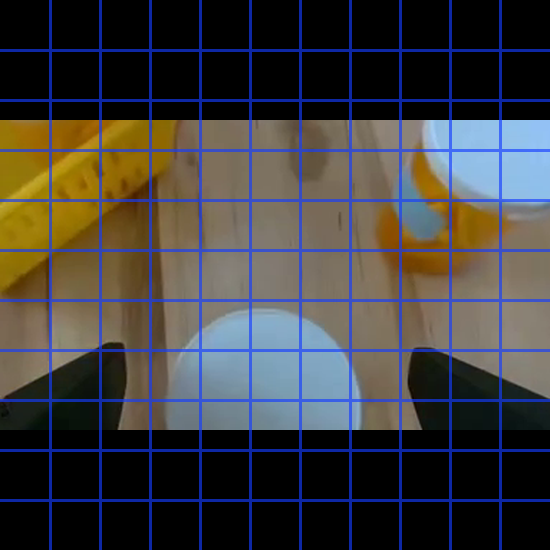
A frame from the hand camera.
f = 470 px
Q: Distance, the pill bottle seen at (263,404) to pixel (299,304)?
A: 79 mm
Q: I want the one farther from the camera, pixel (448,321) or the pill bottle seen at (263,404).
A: Pixel (448,321)
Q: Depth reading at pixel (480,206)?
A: 131 mm
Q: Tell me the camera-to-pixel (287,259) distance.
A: 186 mm
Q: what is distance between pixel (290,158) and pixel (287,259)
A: 47 mm
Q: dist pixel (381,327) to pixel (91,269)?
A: 115 mm
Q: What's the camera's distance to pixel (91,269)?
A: 179 mm
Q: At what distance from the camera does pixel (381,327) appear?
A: 180 mm
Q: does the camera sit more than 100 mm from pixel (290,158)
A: Yes
